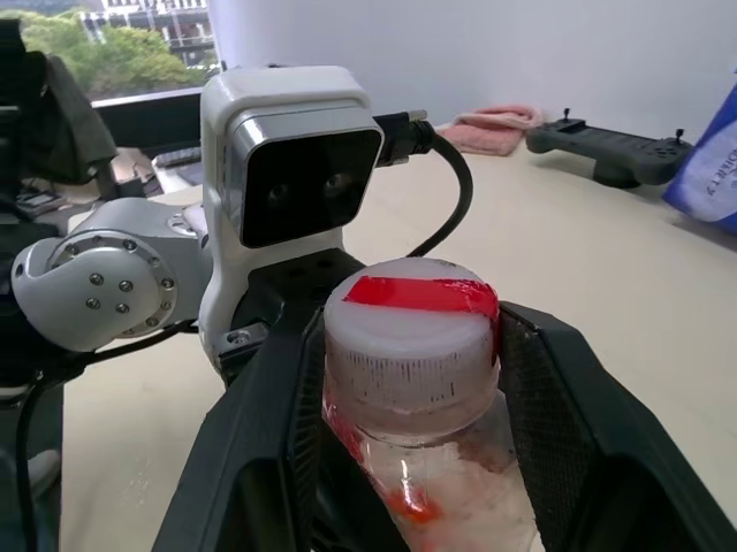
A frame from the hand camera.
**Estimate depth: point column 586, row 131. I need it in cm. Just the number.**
63.4

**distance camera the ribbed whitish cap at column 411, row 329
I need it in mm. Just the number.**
89

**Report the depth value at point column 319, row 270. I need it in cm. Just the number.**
15.7

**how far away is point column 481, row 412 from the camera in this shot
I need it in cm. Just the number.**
9.3

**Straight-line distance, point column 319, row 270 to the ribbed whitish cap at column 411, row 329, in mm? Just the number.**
73

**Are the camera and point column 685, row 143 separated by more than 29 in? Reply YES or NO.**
NO.

